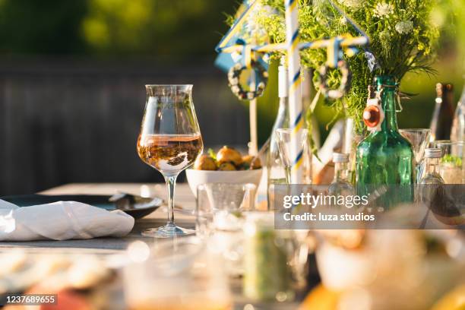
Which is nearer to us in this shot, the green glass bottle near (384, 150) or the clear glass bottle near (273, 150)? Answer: The green glass bottle
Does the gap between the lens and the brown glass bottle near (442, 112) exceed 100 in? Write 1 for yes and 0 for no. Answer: 0
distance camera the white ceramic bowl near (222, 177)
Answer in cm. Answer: Approx. 185.6 cm
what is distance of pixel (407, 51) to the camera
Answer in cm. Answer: Approx. 176.1 cm
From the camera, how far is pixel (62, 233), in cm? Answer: Approx. 163.9 cm
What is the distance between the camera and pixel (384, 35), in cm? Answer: Approx. 172.2 cm
